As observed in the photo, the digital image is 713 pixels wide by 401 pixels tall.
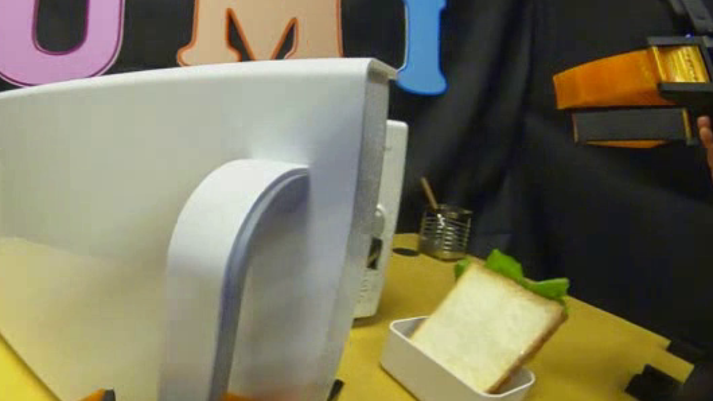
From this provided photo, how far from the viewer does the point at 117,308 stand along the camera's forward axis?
15.0cm

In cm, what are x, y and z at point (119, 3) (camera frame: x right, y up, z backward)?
(-36.9, 40.2, -59.2)

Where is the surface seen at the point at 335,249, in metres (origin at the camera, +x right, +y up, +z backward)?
(-0.005, -0.015, -0.117)

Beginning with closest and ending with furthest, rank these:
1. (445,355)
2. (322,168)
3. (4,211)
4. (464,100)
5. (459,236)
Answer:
(322,168)
(4,211)
(445,355)
(459,236)
(464,100)

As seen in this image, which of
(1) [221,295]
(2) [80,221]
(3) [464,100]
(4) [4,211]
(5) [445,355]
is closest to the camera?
(1) [221,295]

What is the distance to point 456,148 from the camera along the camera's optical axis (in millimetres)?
992

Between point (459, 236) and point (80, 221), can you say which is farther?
point (459, 236)

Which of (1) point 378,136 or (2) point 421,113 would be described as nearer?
(1) point 378,136

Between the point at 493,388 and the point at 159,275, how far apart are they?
29.1 centimetres

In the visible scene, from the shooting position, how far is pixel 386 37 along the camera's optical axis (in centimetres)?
84.9

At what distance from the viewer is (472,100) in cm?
98.8

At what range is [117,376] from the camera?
0.501 feet

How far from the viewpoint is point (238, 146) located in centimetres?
12.4

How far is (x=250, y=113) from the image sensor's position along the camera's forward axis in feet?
0.40

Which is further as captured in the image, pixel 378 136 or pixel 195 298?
pixel 378 136

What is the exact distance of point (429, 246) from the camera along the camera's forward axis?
86.2cm

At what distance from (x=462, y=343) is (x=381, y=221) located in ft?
0.53

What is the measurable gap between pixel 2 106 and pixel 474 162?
39.52 inches

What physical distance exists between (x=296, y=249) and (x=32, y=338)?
0.21m

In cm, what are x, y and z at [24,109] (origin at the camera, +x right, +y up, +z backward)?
(-17.9, 6.2, -18.2)

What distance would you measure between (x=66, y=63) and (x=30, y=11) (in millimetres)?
144

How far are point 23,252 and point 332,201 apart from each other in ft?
0.66

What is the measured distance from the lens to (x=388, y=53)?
0.86 metres
